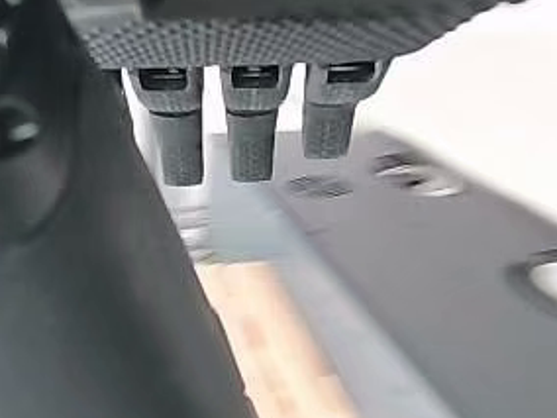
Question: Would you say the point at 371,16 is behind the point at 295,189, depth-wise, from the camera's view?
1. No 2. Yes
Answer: 1

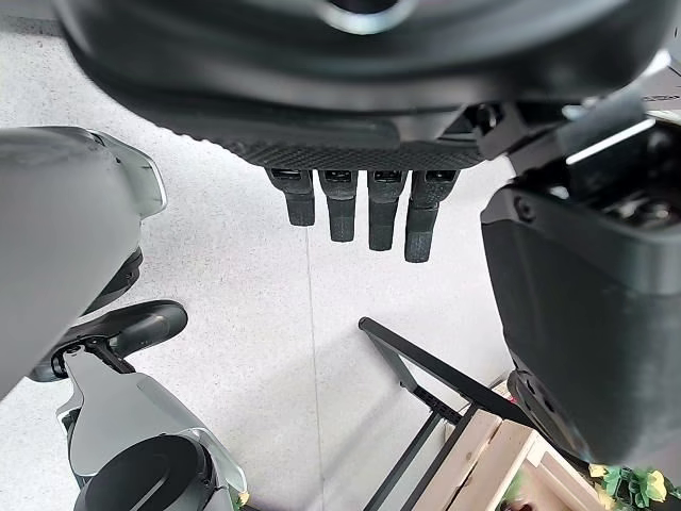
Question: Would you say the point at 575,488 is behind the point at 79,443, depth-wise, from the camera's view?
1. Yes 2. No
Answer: 1

